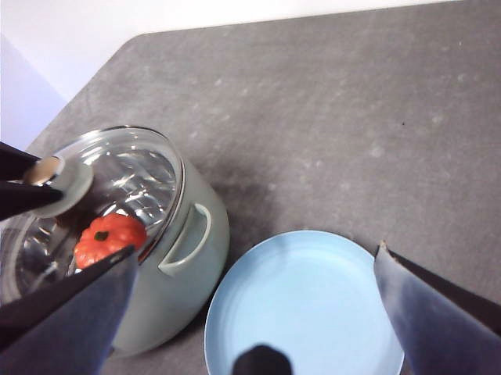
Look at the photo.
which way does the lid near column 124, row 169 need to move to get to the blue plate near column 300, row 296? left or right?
right
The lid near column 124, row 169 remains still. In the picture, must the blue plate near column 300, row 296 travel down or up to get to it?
up
